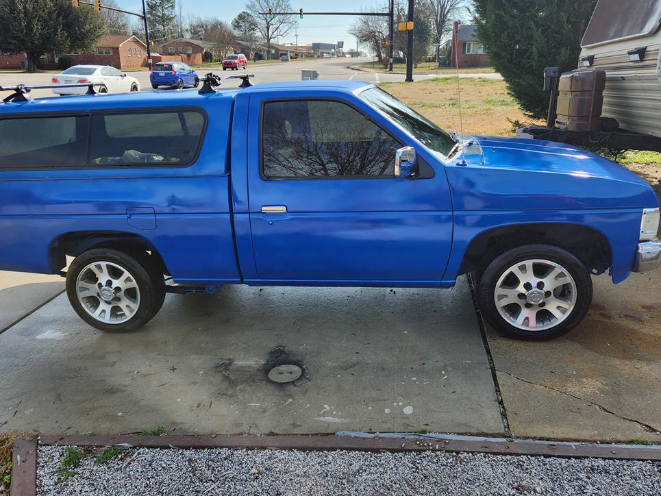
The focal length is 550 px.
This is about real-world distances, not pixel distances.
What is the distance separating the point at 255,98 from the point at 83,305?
82.8 inches

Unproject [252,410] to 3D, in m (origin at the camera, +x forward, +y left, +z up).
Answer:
(3.34, 0.47, -0.98)

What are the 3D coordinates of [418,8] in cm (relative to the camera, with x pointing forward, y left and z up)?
(6815, -1096, 2971)

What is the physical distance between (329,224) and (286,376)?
1.06 m

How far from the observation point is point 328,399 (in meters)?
3.42

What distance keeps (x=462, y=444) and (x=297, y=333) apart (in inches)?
65.2

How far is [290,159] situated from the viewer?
383 centimetres

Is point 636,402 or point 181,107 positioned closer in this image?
point 636,402

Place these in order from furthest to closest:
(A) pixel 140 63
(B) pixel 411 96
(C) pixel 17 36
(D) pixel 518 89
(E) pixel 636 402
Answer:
(A) pixel 140 63 → (C) pixel 17 36 → (B) pixel 411 96 → (D) pixel 518 89 → (E) pixel 636 402

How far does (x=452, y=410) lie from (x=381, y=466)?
0.64 m

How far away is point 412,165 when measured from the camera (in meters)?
3.64

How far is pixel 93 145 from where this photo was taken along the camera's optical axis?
4.04 m

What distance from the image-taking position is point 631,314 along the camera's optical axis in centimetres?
440

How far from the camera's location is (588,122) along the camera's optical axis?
22.1 ft

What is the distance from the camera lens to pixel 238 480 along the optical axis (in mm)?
2789

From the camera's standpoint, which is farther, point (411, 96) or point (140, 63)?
point (140, 63)

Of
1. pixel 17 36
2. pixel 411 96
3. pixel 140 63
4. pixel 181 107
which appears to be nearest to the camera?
pixel 181 107

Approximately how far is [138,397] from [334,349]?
4.48ft

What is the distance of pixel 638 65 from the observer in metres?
6.15

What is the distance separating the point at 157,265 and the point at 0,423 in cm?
149

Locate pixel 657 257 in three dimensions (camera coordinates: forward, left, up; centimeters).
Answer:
(374, -221, -7)

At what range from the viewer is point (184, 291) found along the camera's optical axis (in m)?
4.37

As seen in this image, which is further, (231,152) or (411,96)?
(411,96)
